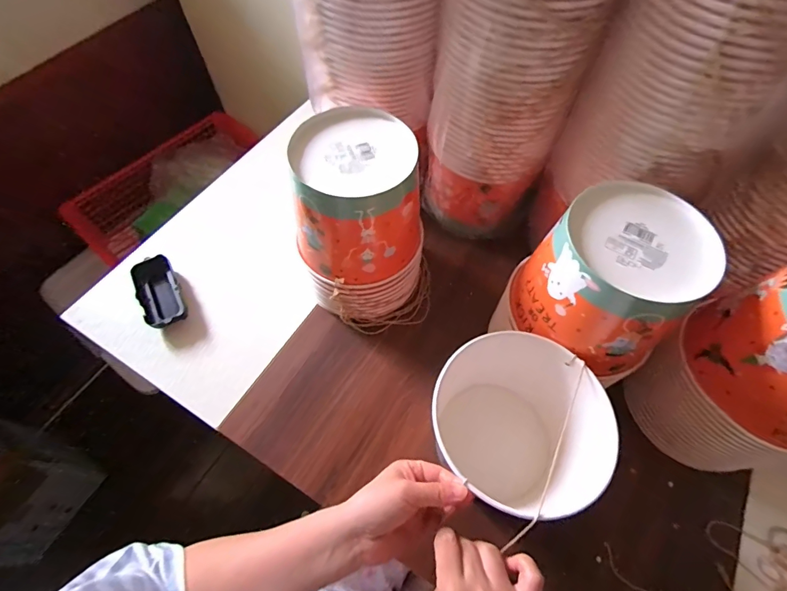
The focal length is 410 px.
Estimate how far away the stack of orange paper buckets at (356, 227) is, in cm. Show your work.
Opposite edges: (350, 106), (361, 321)
True span ≈ 26.1 cm
Span in the image = √((361 - 350)² + (321 - 106)²) = 215 px
Distance from the camera = focal length × true span / span in the image = 410 × 26.1 / 215 = 49.8 cm
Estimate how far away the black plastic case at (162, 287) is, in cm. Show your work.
Opposite edges: (145, 259), (170, 324)
True span ≈ 9.3 cm
Span in the image = √((170 - 145)² + (324 - 259)²) = 70 px
Distance from the camera = focal length × true span / span in the image = 410 × 9.3 / 70 = 54.5 cm
